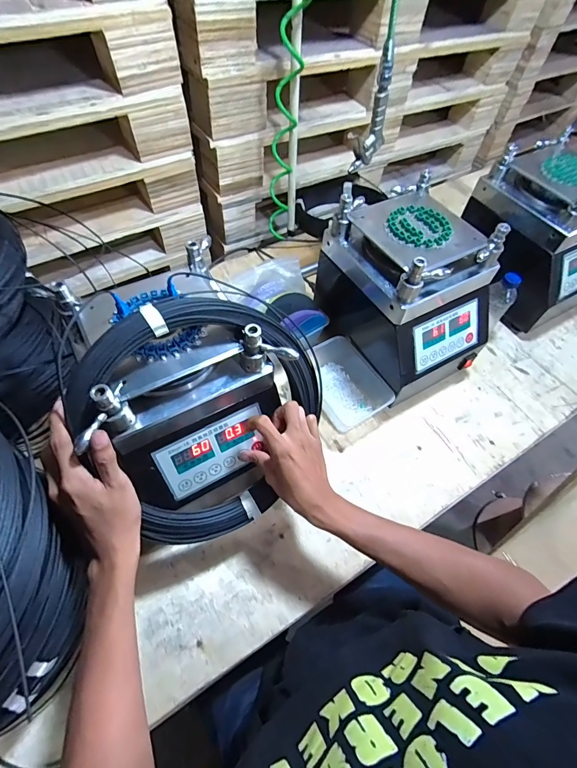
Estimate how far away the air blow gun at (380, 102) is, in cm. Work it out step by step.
Opposite edges: (394, 44), (350, 174)
True size ~ 23.4 cm
Size in pixels = sqrt((394 - 350)**2 + (174 - 44)**2) = 137 px
Focal length ~ 360 px
Distance = focal length * true size / size in pixels = 360 * 23.4 / 137 = 61.5 cm
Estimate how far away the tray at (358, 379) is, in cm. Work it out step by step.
Opposite edges: (319, 344), (368, 419)
True size ~ 17.6 cm
Size in pixels = sqrt((368 - 319)**2 + (419 - 344)**2) = 90 px
Distance = focal length * true size / size in pixels = 360 * 17.6 / 90 = 70.4 cm
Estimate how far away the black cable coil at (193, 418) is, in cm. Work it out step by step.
Opposite edges: (64, 412), (320, 412)
True size ~ 33.4 cm
Size in pixels = 320 - 64 = 256 px
Distance = focal length * true size / size in pixels = 360 * 33.4 / 256 = 47.0 cm
